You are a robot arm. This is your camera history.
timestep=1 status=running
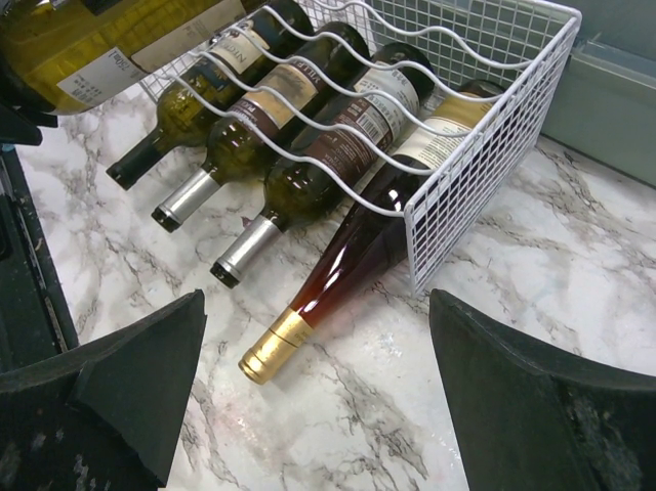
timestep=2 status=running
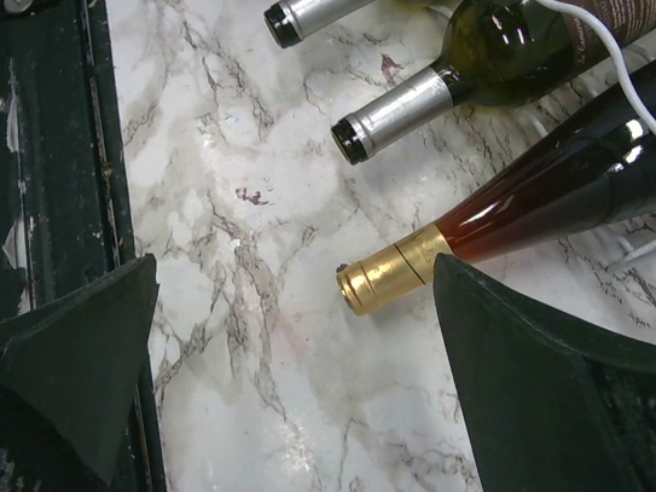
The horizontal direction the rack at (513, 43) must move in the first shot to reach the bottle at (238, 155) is left.
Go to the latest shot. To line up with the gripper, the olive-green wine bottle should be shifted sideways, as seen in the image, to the left.
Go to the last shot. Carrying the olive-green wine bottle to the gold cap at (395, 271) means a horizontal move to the left in the frame.
